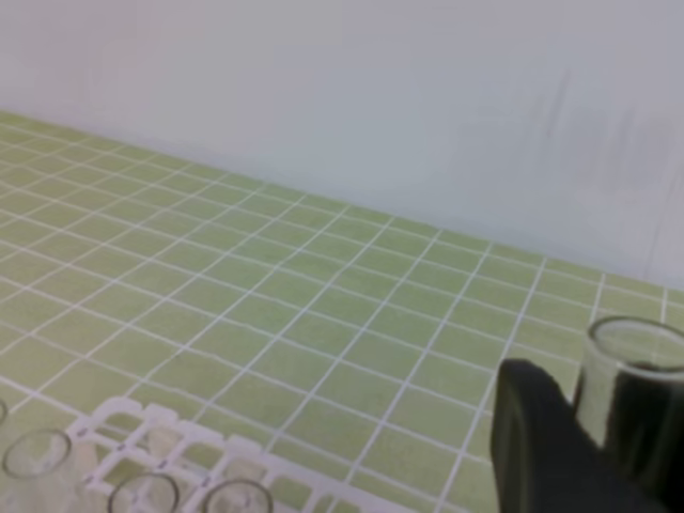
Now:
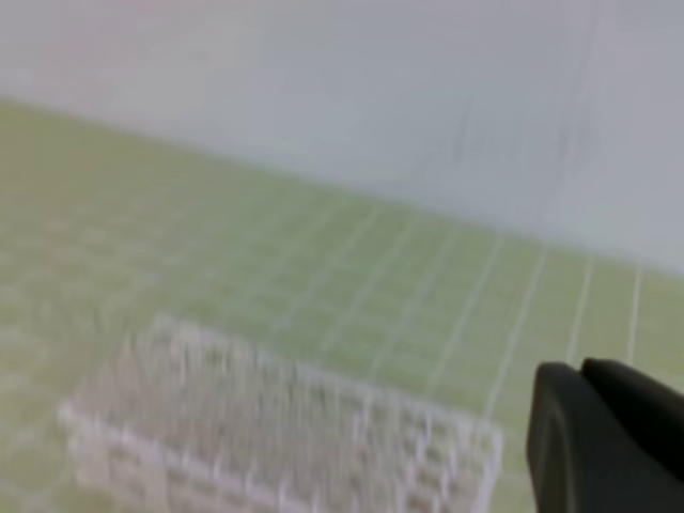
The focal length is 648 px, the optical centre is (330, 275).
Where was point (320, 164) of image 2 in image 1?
[361, 185]
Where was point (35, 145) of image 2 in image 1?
[16, 165]
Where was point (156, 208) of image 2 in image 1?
[153, 237]
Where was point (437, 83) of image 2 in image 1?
[519, 75]
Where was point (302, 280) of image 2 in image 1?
[341, 331]
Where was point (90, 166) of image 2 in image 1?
[77, 188]
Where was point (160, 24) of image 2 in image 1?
[169, 17]
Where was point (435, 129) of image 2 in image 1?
[514, 136]
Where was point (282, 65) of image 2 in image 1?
[316, 61]
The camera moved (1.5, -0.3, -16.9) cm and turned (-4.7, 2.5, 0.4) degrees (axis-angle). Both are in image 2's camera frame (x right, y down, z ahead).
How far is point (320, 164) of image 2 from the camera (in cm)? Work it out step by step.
Match in image 1: (361, 185)
Lens distortion: small
Corrected for the turn = (361, 185) rotated by (4.7, -2.5, -0.4) degrees = (332, 130)
Disparity in y = 130 − 164 = -34 px
Pixels from centre = 130 − 275 = -145 px
Depth = (focal length × move down − pixels from centre × move ahead) / disparity = (648 × (-0.3) − (-145) × (-16.9)) / (-34) = (-194.4 − 2450.5) / (-34) = -2644.9 / (-34) = 77.8 cm
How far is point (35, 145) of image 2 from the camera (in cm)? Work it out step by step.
Match in image 1: (16, 165)
Lens distortion: small
Corrected for the turn = (16, 165) rotated by (4.7, -2.5, -0.4) degrees = (-27, 109)
Disparity in x = -27 − 35 = -62 px
Pixels from centre = -27 − 330 = -357 px
Depth = (focal length × move right − pixels from centre × move ahead) / disparity = (648 × 1.5 − (-357) × (-16.9)) / (-62) = (972 − 6033.3) / (-62) = -5061.3 / (-62) = 81.6 cm
